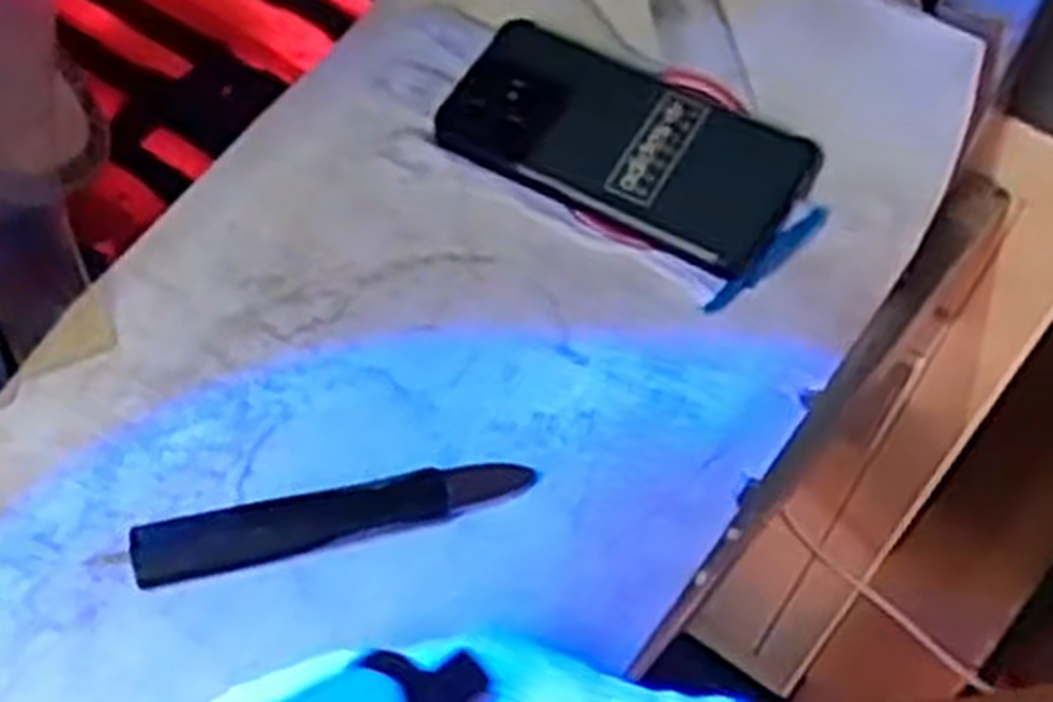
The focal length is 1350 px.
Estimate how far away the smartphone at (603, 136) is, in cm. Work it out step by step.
Edge pixels: (462, 75), (788, 224)
True span across the line of sight ~ 16.7 cm
Span in pixels = sqrt((788 - 462)**2 + (224 - 75)**2) = 358 px
Distance from the camera = focal length * true span / span in pixels = 1350 * 16.7 / 358 = 63.0 cm
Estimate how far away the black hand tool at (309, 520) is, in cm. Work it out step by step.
Edge pixels: (129, 563), (537, 475)
True span across the line of sight ~ 17.3 cm
Span in pixels = sqrt((537 - 129)**2 + (563 - 475)**2) = 417 px
Distance from the camera = focal length * true span / span in pixels = 1350 * 17.3 / 417 = 56.0 cm
